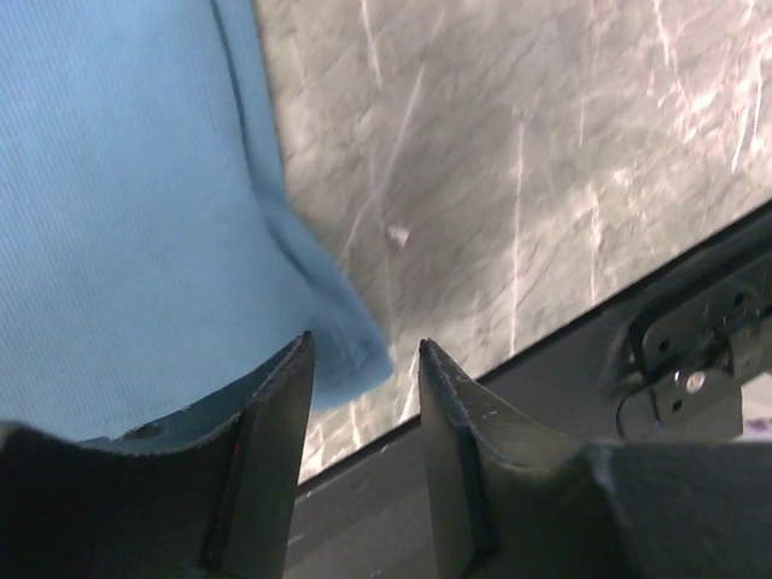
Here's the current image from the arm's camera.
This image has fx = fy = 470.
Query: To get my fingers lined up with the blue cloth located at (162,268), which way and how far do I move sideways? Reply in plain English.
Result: The left/right displacement of the blue cloth located at (162,268) relative to the tool tip is 6.4 centimeters to the left.
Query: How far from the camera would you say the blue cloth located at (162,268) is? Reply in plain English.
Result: From the viewpoint of this photo, the blue cloth located at (162,268) is 14.7 centimeters away.
